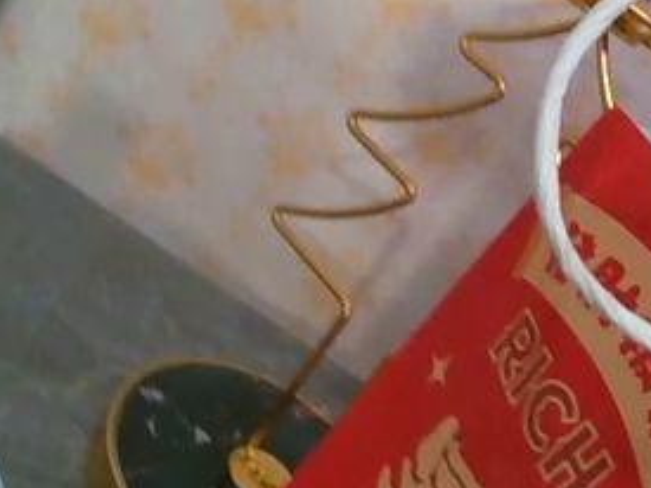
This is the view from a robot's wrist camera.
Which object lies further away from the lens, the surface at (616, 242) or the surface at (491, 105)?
surface at (491, 105)
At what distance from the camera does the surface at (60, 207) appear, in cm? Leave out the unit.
58.0
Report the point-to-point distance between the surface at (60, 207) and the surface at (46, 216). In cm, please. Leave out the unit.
1.8
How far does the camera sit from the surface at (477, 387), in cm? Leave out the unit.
25.4
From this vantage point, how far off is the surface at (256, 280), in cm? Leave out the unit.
63.5
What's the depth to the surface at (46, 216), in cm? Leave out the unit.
56.4
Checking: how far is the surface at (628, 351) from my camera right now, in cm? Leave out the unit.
21.1
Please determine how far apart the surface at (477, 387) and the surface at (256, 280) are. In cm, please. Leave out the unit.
39.1
